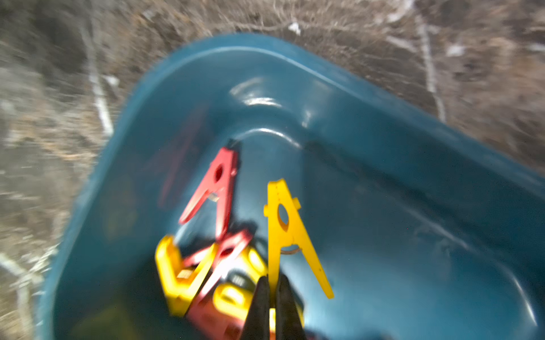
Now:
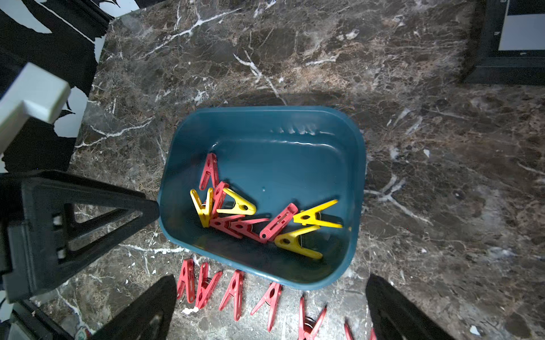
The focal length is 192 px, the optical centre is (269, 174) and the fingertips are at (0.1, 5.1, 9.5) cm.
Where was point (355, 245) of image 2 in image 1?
out of view
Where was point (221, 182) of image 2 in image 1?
[238, 230]
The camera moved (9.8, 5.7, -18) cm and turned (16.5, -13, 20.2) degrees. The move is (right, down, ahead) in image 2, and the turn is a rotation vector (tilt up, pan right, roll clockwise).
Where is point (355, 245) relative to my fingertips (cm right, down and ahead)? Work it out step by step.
Match in image 1: out of view, so can't triangulate
Estimated depth ≈ 16.0 cm
Right of the camera ≈ 7.2 cm
Down from the camera ≈ 5.5 cm
From the fingertips = (right, down, depth) − fingertips = (7.2, 5.5, 16.0) − (0.1, 5.1, 9.5) = (7.1, 0.4, 6.5) cm
If I closed now, would that point be between the fingertips? no
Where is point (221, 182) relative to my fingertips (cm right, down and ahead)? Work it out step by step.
Match in image 1: (238, 230)
Lens distortion: small
With the camera's turn undone = (238, 230) rotated by (-16.5, 13, -20.2) degrees = (315, 297)
Shift in y = 297 − 182 = 115 px
Pixels from centre = 297 − 174 = 123 px
Depth = (focal length × move down − pixels from centre × move ahead) / shift = (192 × 5.7 − 123 × (-18)) / 115 = (1094.4 − (-2214)) / 115 = 3308.4 / 115 = 28.8 cm
Right of the camera = (x − centre x) × depth / focal length = (221 − 269) × 28.8 / 192 = -7.2 cm
Down from the camera = (y − centre y) × depth / focal length = (182 − 174) × 28.8 / 192 = 1.2 cm
From the fingertips = (right, down, depth) − fingertips = (-7.2, 1.2, 28.8) − (0.1, 5.1, 9.5) = (-7.3, -3.9, 19.3) cm
If I closed now, would that point be between the fingertips? no
